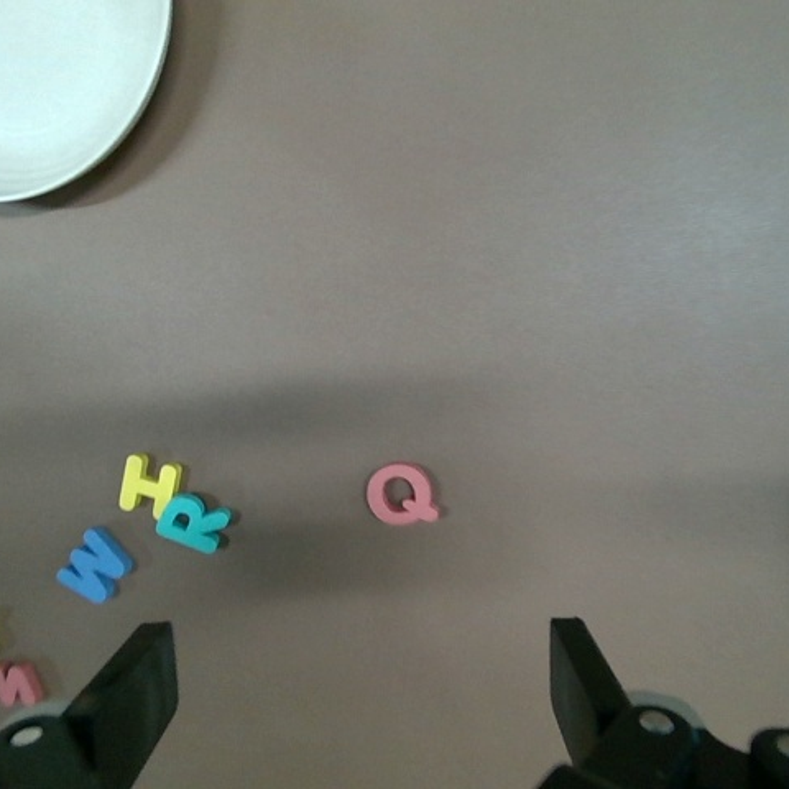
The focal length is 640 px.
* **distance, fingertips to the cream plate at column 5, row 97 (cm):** 34
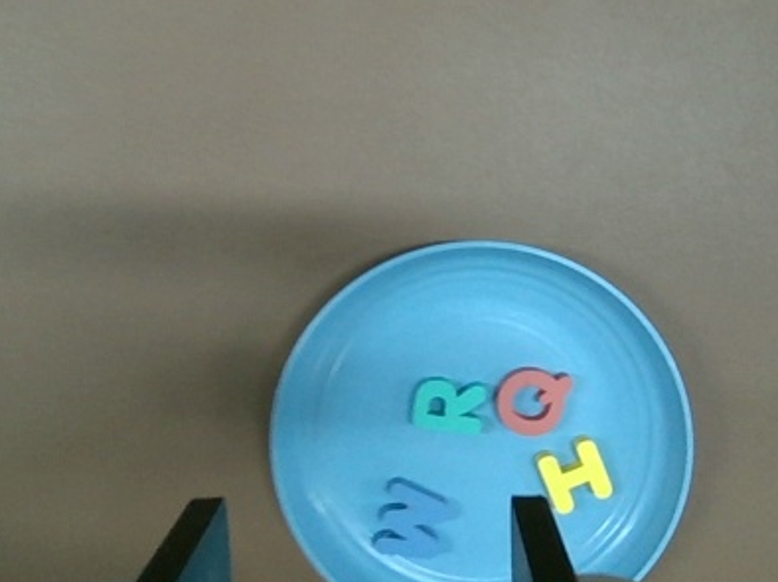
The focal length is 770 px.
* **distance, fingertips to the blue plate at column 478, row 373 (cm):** 21
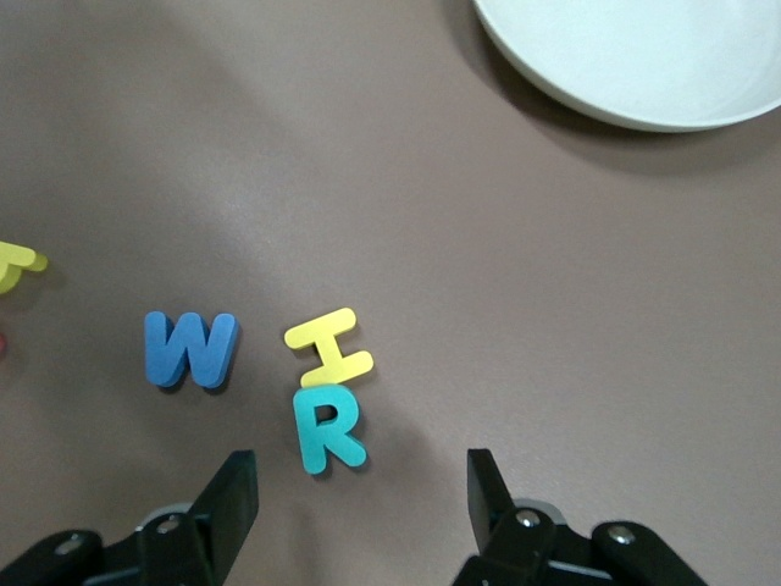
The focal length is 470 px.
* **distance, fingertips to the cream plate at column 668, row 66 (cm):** 26
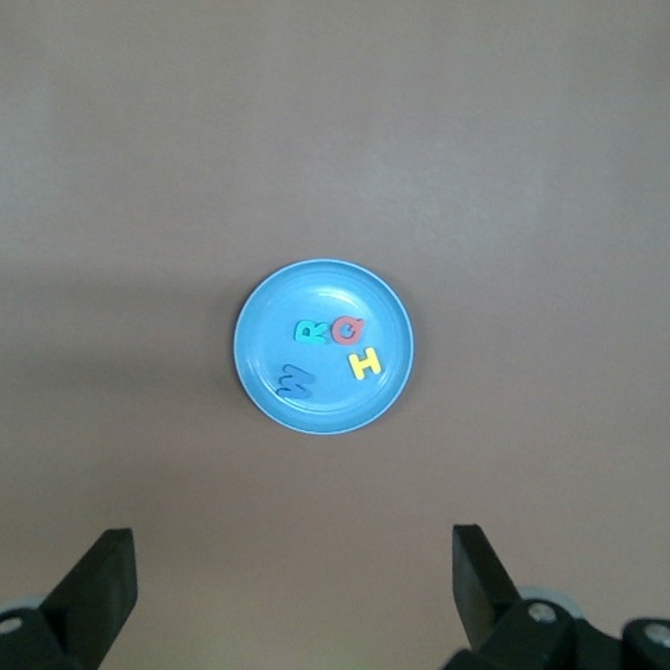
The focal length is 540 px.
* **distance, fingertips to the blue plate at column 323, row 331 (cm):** 45
